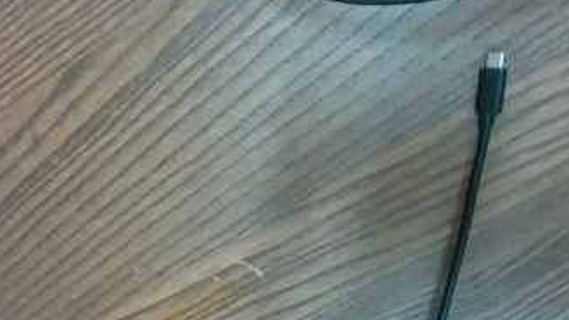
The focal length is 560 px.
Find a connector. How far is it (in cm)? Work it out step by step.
Position in the image: (492, 75)
Edge pixels: (488, 114), (496, 52)
Apparent size = √((496 - 488)² + (114 - 52)²) = 63 px
True size ≈ 2.8 cm
Depth = focal length · true size / apparent size = 560 · 2.8 / 63 = 24.9 cm
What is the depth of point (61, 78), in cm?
28.8
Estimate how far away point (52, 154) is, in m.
0.295
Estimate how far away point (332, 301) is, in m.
0.287
